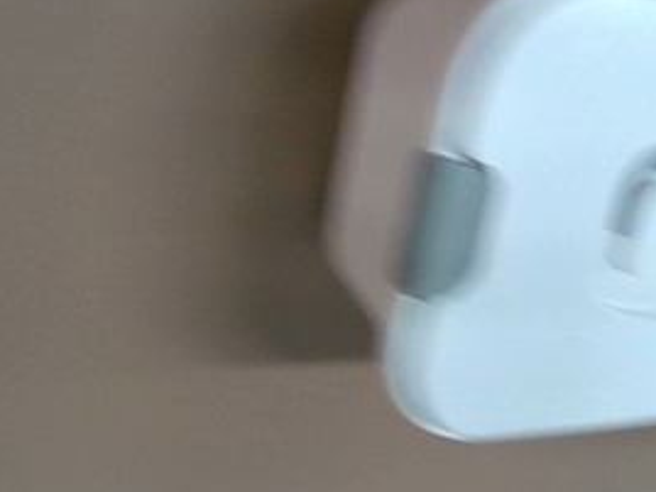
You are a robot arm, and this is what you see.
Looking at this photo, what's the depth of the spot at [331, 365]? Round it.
24 inches.
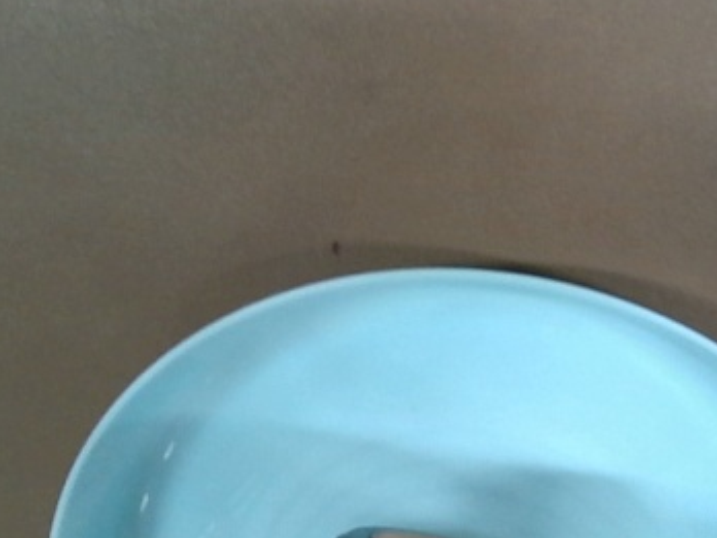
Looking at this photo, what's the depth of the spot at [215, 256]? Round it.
7 inches.
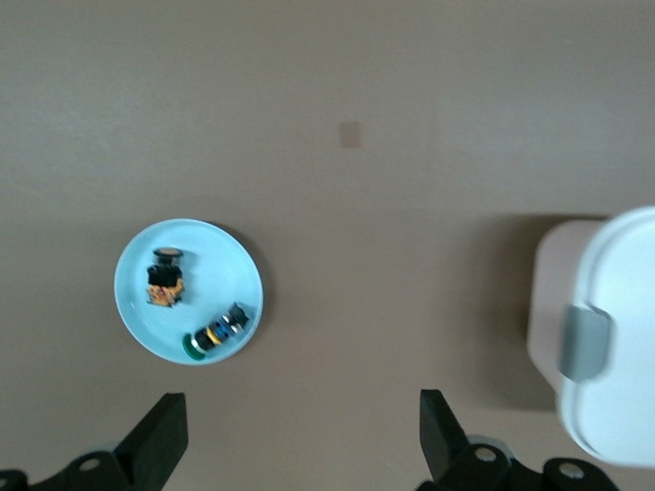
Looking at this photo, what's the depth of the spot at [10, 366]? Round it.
21 inches.
